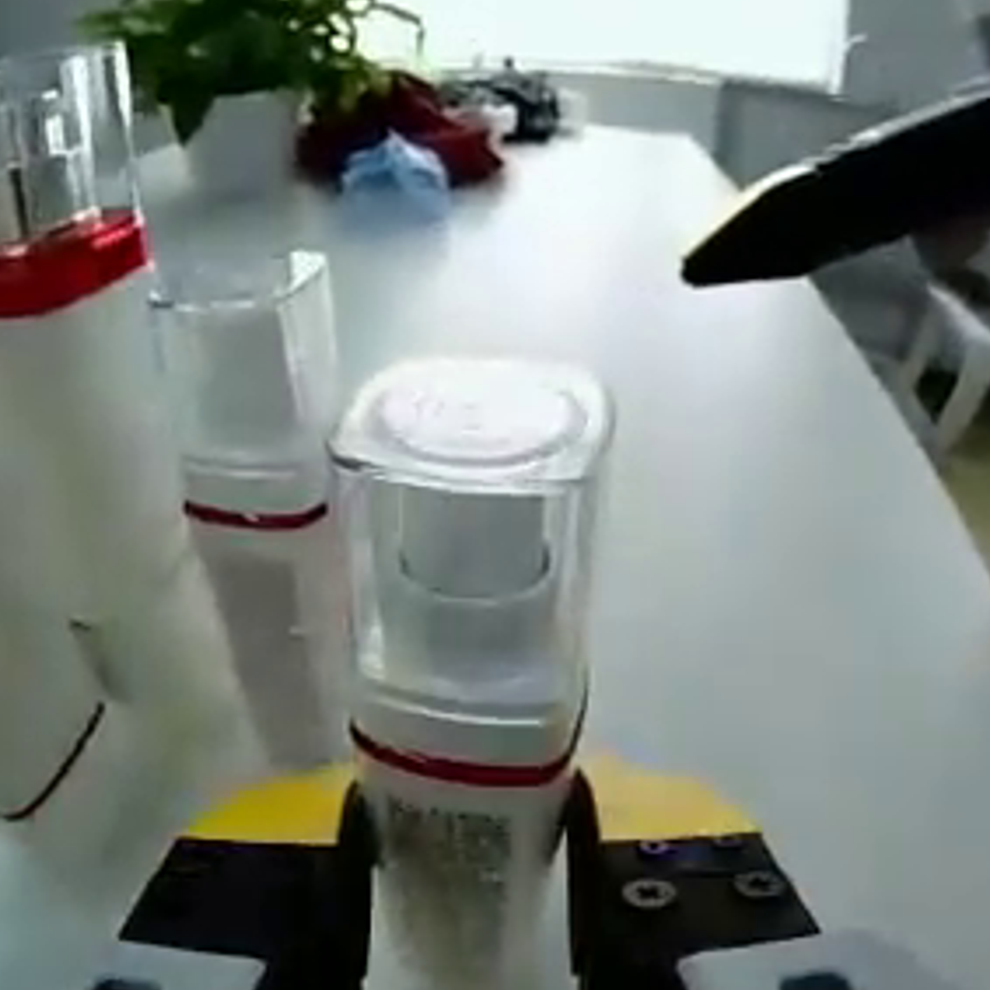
Query: From the camera's view, which side of the potted plant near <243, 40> should you push, right or left, to slide it away from the small white bottle near <467, 460>?
Result: right
Query: Does the small white bottle near <467, 460> fail to be farther from the camera than the potted plant?
Result: yes
Query: Reading the image from its top edge downward, does the small white bottle near <467, 460> come before the potted plant?
Result: no
Query: To look directly at the potted plant, should a person facing the camera head-on turn left or right?
Result: right
Query: If the camera may only move in a straight line, which of the potted plant or the small white bottle near <467, 460> is the longer trip to bump?
Result: the potted plant
